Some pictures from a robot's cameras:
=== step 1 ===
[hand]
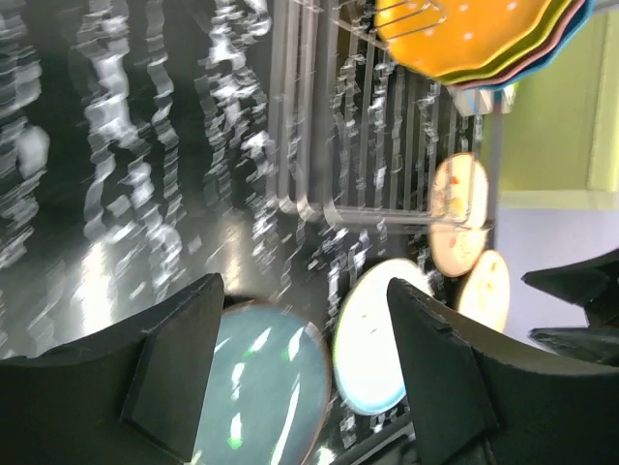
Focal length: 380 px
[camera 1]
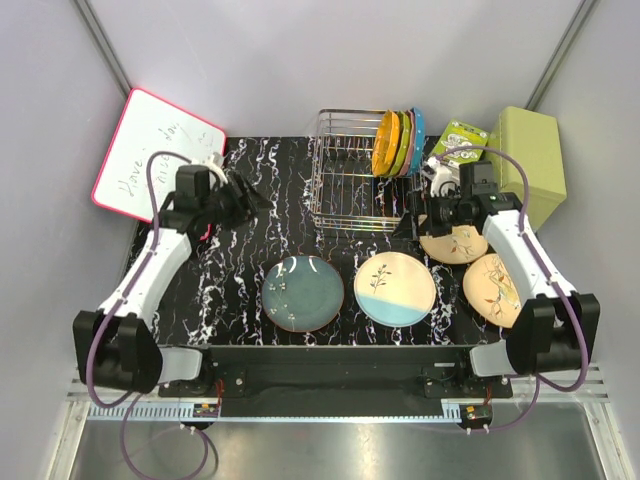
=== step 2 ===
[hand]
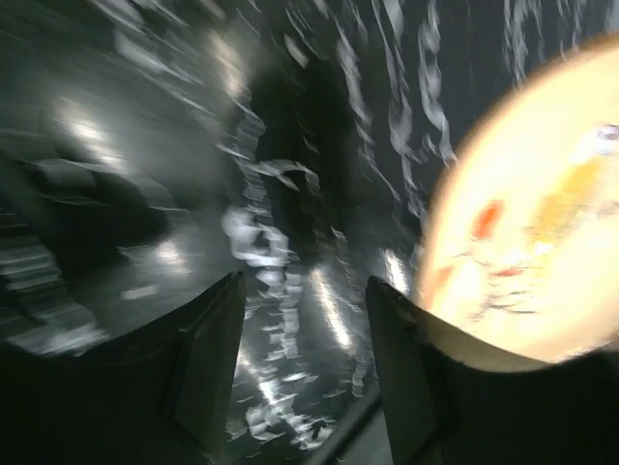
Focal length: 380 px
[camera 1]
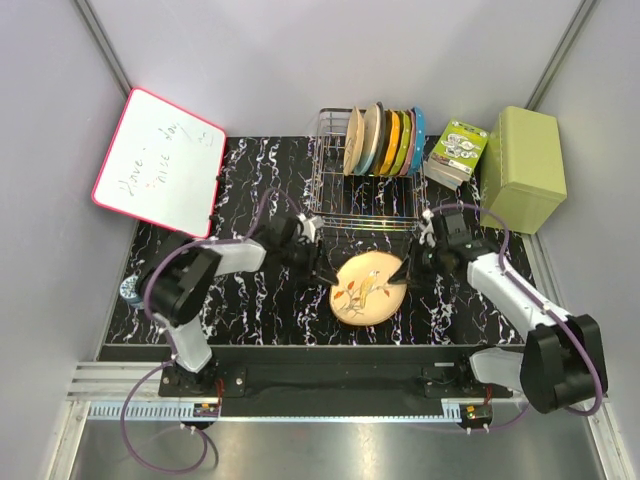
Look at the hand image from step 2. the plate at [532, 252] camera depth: 7.4 in
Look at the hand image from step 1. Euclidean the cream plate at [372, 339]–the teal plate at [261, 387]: 6.8 in
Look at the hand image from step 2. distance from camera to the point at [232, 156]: 7.0 in
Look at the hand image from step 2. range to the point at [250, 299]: 8.1 in
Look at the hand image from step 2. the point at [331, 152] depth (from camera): 8.6 in
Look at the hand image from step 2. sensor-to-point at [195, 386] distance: 3.4 in
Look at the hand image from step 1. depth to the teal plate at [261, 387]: 15.2 in
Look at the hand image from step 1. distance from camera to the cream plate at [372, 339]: 19.5 in
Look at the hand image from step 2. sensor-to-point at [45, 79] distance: 4.9 in
